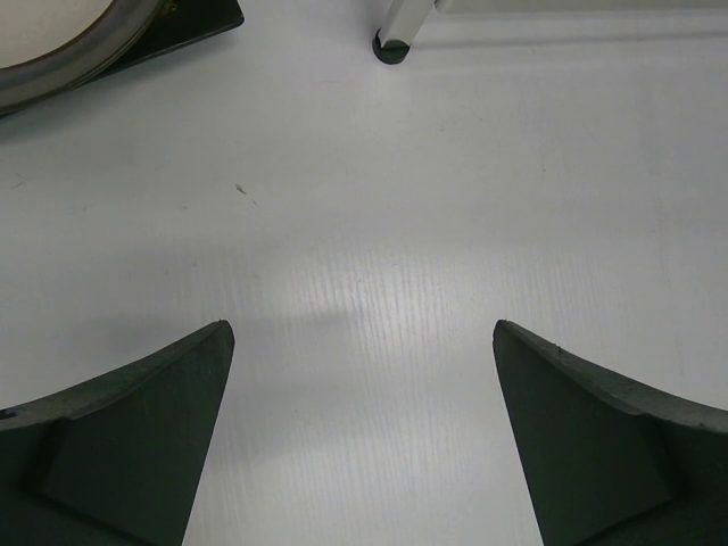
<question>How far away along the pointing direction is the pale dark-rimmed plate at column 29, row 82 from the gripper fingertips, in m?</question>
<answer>0.118 m</answer>
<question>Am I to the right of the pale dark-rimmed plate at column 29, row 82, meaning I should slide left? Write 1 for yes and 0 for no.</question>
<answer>1</answer>
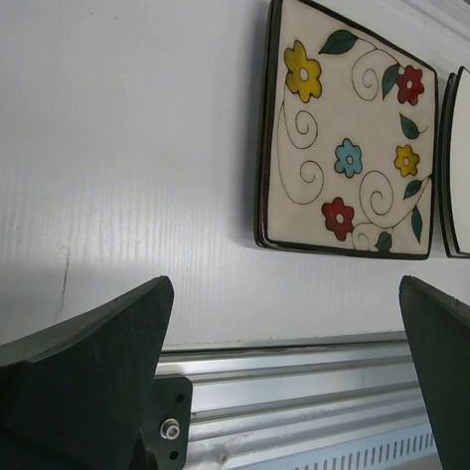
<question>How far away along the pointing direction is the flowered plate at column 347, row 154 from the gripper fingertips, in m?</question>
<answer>0.204 m</answer>
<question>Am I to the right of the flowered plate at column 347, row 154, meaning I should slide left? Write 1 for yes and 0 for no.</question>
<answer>0</answer>
